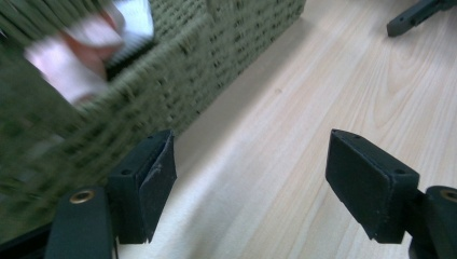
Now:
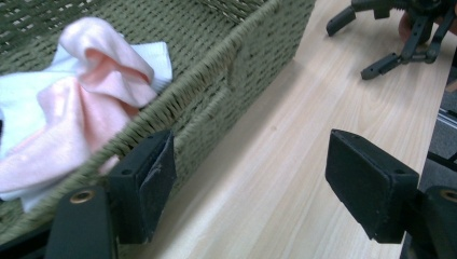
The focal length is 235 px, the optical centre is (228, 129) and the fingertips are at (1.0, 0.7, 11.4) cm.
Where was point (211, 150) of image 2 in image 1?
[199, 114]
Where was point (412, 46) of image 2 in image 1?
out of view
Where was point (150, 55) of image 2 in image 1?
[129, 13]
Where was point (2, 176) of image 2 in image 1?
out of view
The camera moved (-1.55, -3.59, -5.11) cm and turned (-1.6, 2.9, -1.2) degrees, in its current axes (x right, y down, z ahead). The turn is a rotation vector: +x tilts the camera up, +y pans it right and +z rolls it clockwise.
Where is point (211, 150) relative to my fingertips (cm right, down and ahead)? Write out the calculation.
Match in image 1: (199, 114)
Lens distortion: small
Corrected for the turn = (199, 114) rotated by (1.6, -2.9, 1.2) degrees = (187, 107)
Disparity in y = 107 - 150 = -43 px
Pixels from centre = 107 - 129 = -22 px
Depth = (focal length * move down - pixels from centre * move ahead) / disparity = (235 * (-3.59) - (-22) * (-5.11)) / (-43) = (-843.65 - 112.42) / (-43) = -956.07 / (-43) = 22.2 cm
Right of the camera = (x - centre x) * depth / focal length = (211 - 228) * 22.2 / 235 = -1.6 cm
Down from the camera = (y - centre y) * depth / focal length = (150 - 129) * 22.2 / 235 = 2.0 cm
Offset = (right, down, depth) - fingertips = (-1.6, 2.0, 22.2) - (1.0, 0.7, 11.4) = (-2.6, 1.3, 10.8) cm
Would the fingertips close on that exact spot? no
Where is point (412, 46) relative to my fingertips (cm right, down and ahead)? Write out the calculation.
Match in image 1: out of view, so can't triangulate
Depth by eye ≈ 25.9 cm
Right of the camera ≈ 20.5 cm
Down from the camera ≈ -9.2 cm
Offset = (right, down, depth) - fingertips = (20.5, -9.2, 25.9) - (1.0, 0.7, 11.4) = (19.5, -9.9, 14.5) cm
Would the fingertips close on that exact spot? no
